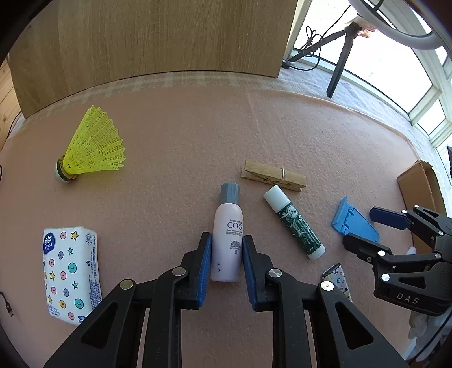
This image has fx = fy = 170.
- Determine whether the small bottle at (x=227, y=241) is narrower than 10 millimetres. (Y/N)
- N
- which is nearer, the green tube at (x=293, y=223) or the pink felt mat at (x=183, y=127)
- the green tube
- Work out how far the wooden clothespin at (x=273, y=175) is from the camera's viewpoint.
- 14.4 centimetres
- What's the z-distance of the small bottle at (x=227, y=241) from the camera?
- 11.1 centimetres
